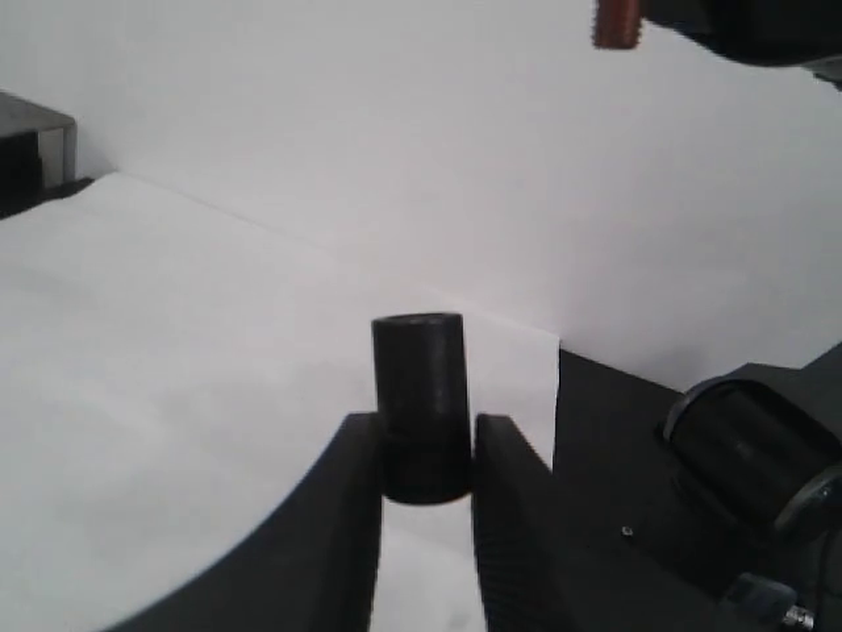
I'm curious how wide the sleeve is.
approx. 16 mm
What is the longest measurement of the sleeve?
approx. 33 mm
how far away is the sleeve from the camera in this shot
approx. 115 mm
